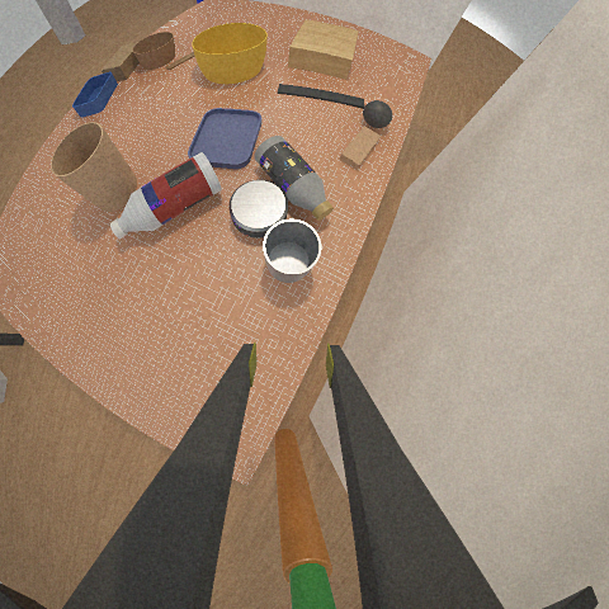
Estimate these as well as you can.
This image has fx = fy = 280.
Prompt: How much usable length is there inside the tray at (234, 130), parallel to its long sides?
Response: roughly 124 millimetres

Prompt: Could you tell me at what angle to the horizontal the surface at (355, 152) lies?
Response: roughly 1°

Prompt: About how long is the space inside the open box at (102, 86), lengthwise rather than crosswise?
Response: roughly 104 millimetres

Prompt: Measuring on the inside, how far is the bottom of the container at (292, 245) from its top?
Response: roughly 70 millimetres

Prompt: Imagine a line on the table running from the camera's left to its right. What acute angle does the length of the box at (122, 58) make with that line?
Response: roughly 81°

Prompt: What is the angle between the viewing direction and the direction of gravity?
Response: roughly 9°

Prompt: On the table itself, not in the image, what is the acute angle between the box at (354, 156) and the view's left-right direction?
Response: roughly 57°

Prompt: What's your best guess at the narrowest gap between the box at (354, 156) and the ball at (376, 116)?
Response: roughly 11 millimetres

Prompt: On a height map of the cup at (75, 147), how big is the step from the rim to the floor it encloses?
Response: roughly 135 millimetres

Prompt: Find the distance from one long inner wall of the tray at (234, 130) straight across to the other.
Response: roughly 103 millimetres

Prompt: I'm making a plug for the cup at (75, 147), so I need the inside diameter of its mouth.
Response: roughly 90 millimetres

